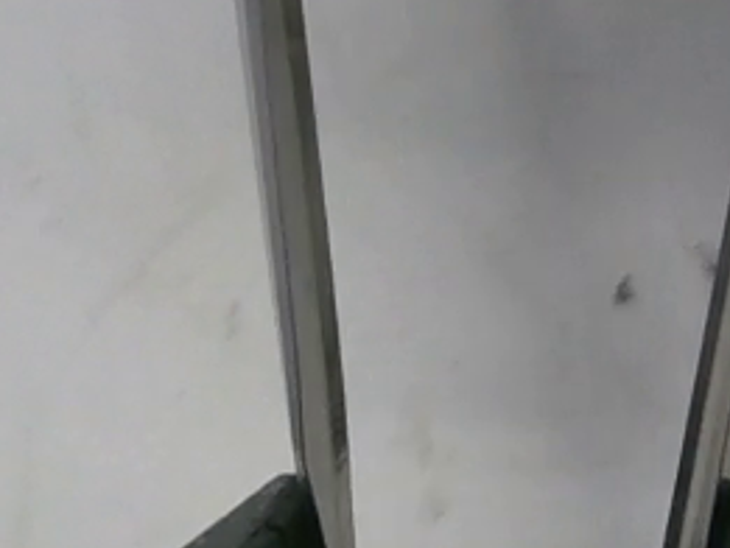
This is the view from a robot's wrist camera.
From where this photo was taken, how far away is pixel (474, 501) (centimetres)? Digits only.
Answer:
22.7
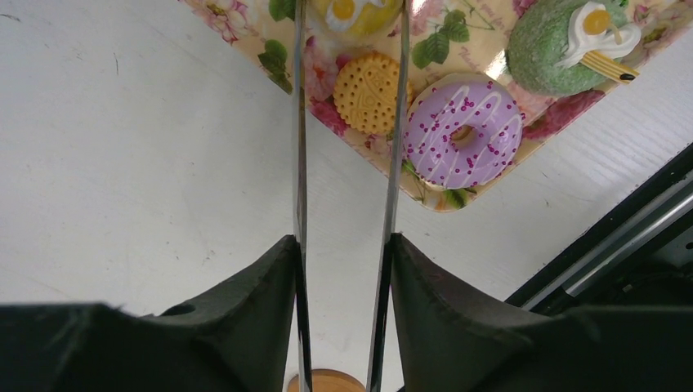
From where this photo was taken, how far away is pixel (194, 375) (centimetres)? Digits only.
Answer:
5.5
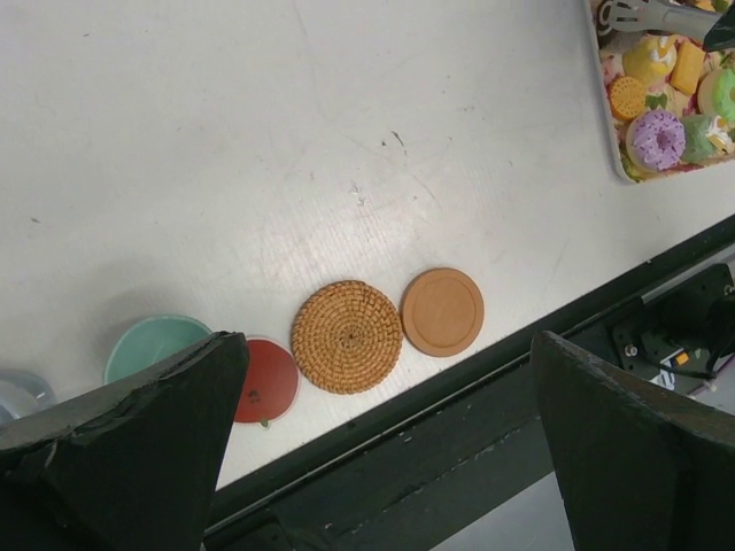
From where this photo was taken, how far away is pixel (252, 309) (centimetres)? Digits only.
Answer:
45.9
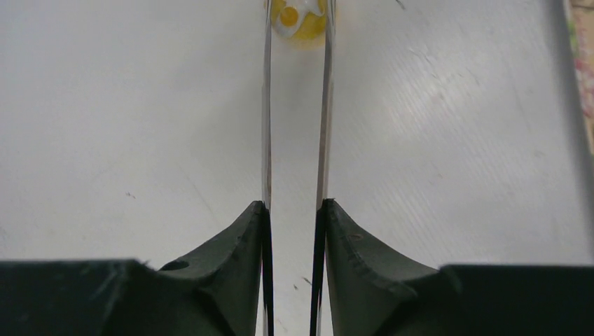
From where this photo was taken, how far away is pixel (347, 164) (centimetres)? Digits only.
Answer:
26.8
